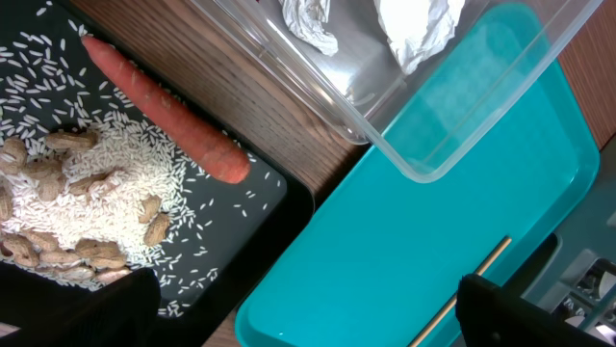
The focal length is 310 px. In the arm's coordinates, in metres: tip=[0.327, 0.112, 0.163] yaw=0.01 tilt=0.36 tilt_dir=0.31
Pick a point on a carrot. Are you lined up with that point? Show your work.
Carrot: pixel (199, 139)
Spot straight below the gripper: (239, 156)
Error right in the image ≈ -0.025 m
Error up in the image ≈ 0.013 m
Image right, in the arm's axes = (cos(yaw), sin(yaw)) = (cos(0.01), sin(0.01)) = (1.000, 0.010)
Image up, in the arm's axes = (-sin(yaw), cos(yaw)) = (-0.010, 1.000)
Move = error right × image right + error up × image up = -0.025 × (1.000, 0.010) + 0.013 × (-0.010, 1.000) = (-0.025, 0.013) m
Target = tip + move = (0.327, 0.112) + (-0.025, 0.013) = (0.302, 0.125) m
Length of the move = √((-0.025)² + 0.013²) = 0.028 m
Lined up (within 0.02 m)? 0.028 ≥ 0.02, so no
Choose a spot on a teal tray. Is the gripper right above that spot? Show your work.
Teal tray: pixel (356, 287)
Spot straight below the gripper: (239, 156)
Error right in the image ≈ 0.119 m
Error up in the image ≈ -0.167 m
Image right, in the arm's axes = (cos(yaw), sin(yaw)) = (cos(0.01), sin(0.01)) = (1.000, 0.010)
Image up, in the arm's axes = (-sin(yaw), cos(yaw)) = (-0.010, 1.000)
Move = error right × image right + error up × image up = 0.119 × (1.000, 0.010) + (-0.167) × (-0.010, 1.000) = (0.121, -0.166) m
Target = tip + move = (0.327, 0.112) + (0.121, -0.166) = (0.448, -0.054) m
Length of the move = √(0.121² + (-0.166)²) = 0.205 m
Lined up (within 0.02 m)? 0.205 ≥ 0.02, so no
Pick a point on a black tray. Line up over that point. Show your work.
Black tray: pixel (39, 297)
Spot straight below the gripper: (239, 156)
Error right in the image ≈ -0.148 m
Error up in the image ≈ -0.100 m
Image right, in the arm's axes = (cos(yaw), sin(yaw)) = (cos(0.01), sin(0.01)) = (1.000, 0.010)
Image up, in the arm's axes = (-sin(yaw), cos(yaw)) = (-0.010, 1.000)
Move = error right × image right + error up × image up = -0.148 × (1.000, 0.010) + (-0.100) × (-0.010, 1.000) = (-0.147, -0.101) m
Target = tip + move = (0.327, 0.112) + (-0.147, -0.101) = (0.180, 0.011) m
Length of the move = √((-0.147)² + (-0.101)²) = 0.178 m
Lined up to begin with (within 0.02 m)? 0.178 ≥ 0.02, so no
